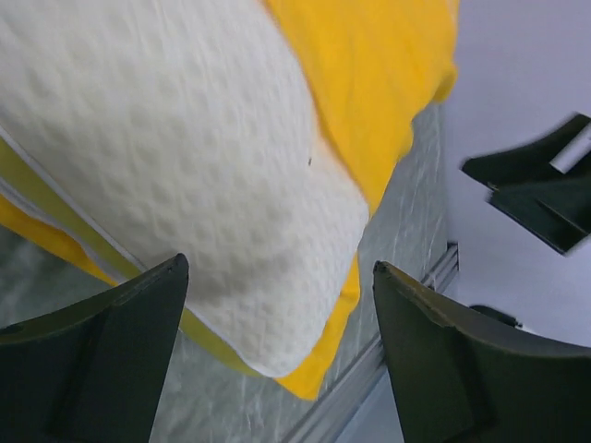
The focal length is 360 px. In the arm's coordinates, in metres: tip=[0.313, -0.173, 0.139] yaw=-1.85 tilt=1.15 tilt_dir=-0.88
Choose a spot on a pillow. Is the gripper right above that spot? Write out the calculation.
Pillow: at (186, 157)
Going straight down, the gripper lands at: (214, 258)
Gap right in the picture ≈ -0.018 m
Gap up in the picture ≈ 0.046 m
Picture right, in the arm's axes = (cos(yaw), sin(yaw)) = (cos(-1.85), sin(-1.85)) = (-0.276, -0.961)
Picture up, in the arm's axes = (-sin(yaw), cos(yaw)) = (0.961, -0.276)
Move = gap right × picture right + gap up × picture up = -0.018 × (-0.276, -0.961) + 0.046 × (0.961, -0.276) = (0.049, 0.005) m
New position = tip + move = (0.313, -0.173) + (0.049, 0.005) = (0.362, -0.168) m
Length of the move = √(0.049² + 0.005²) = 0.049 m
Lined up (within 0.02 m)? 0.049 ≥ 0.02, so no
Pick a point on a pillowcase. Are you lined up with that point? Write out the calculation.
Pillowcase: at (369, 75)
Going straight down, the gripper lands at: (214, 258)
Gap right in the picture ≈ 0.149 m
Gap up in the picture ≈ 0.133 m
Picture right, in the arm's axes = (cos(yaw), sin(yaw)) = (cos(-1.85), sin(-1.85)) = (-0.276, -0.961)
Picture up, in the arm's axes = (-sin(yaw), cos(yaw)) = (0.961, -0.276)
Move = gap right × picture right + gap up × picture up = 0.149 × (-0.276, -0.961) + 0.133 × (0.961, -0.276) = (0.087, -0.180) m
New position = tip + move = (0.313, -0.173) + (0.087, -0.180) = (0.400, -0.353) m
Length of the move = √(0.087² + (-0.180)²) = 0.200 m
Lined up (within 0.02 m)? 0.200 ≥ 0.02, so no
